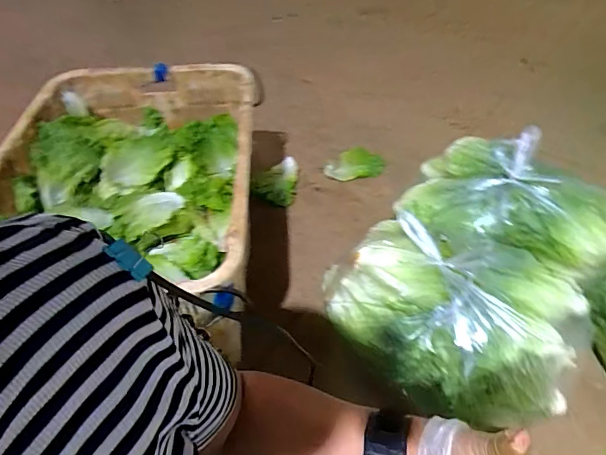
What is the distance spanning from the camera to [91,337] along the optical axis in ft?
0.681

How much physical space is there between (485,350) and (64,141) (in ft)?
2.956

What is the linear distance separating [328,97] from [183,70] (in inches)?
29.98

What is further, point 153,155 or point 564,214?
point 153,155

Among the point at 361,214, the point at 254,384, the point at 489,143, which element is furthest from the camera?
the point at 361,214

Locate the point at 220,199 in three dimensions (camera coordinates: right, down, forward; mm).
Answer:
(-165, -55, 862)

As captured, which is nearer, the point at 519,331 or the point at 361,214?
the point at 519,331

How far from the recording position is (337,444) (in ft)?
1.238

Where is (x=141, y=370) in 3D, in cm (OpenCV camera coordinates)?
(-8.5, 7.6, 22.8)

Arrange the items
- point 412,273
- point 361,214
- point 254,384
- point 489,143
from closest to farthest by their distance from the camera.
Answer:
point 254,384 < point 412,273 < point 489,143 < point 361,214

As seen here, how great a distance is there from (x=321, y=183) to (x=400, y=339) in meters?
0.627

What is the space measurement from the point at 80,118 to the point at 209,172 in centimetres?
31.2

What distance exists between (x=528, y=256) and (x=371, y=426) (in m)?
0.590

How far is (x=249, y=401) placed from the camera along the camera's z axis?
0.405 meters

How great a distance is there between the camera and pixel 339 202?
47.62 inches

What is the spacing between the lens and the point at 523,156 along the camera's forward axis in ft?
2.891

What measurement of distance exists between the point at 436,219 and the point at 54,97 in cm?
89.6

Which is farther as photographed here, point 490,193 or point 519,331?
point 490,193

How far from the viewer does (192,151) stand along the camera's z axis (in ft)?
3.068

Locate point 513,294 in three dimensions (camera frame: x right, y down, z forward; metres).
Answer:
(0.362, 0.115, 0.742)

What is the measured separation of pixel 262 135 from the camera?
138.4 centimetres

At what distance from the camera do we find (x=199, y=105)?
1068 mm

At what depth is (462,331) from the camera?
69.8 centimetres
